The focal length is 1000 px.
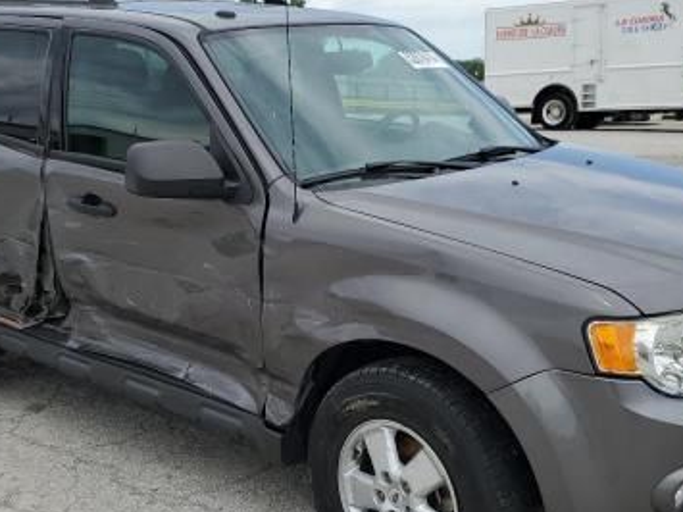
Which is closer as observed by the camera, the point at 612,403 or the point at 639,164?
the point at 612,403

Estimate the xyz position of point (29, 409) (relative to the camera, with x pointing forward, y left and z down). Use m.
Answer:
(4.75, 1.49, 0.73)

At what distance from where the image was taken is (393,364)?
294 cm

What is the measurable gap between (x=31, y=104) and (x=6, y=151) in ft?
0.73

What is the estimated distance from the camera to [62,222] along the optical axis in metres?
3.89

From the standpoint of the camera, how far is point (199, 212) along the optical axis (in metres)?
3.37

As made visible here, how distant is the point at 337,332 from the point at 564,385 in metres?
0.75

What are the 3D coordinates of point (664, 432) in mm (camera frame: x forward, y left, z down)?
(2503, -818, 445)

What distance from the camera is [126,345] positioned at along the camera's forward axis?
150 inches

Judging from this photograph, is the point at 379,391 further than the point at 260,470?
No

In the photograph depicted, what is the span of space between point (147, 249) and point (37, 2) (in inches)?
59.2

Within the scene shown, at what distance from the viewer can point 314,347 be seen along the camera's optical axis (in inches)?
122

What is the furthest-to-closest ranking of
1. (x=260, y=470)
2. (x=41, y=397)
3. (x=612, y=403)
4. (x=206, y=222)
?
(x=41, y=397) → (x=260, y=470) → (x=206, y=222) → (x=612, y=403)

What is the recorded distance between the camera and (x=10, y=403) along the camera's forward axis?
4819mm

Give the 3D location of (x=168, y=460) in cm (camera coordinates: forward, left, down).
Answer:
(411, 72, 85)

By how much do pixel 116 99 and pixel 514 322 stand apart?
1877mm

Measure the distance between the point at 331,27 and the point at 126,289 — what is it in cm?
132

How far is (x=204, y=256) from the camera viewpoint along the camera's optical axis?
3384mm

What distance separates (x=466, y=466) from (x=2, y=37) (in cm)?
281

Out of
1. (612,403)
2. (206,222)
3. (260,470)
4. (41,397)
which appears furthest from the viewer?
(41,397)

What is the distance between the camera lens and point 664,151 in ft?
58.2

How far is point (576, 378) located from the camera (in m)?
2.55
